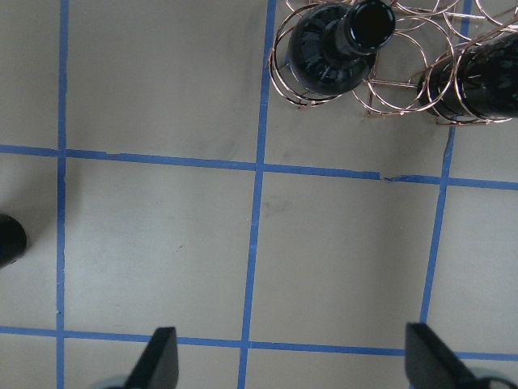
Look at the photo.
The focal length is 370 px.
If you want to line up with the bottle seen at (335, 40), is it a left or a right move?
Going by the photo, right.
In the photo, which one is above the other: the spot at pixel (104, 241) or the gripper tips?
In the photo, the spot at pixel (104, 241) is above the gripper tips.
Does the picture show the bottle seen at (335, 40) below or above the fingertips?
The bottle seen at (335, 40) appears above the fingertips in the picture.
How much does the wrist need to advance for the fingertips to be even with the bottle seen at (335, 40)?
9.2 centimetres forward.
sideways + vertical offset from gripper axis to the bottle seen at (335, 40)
You'd move 3.5 centimetres right and 14.9 centimetres up.
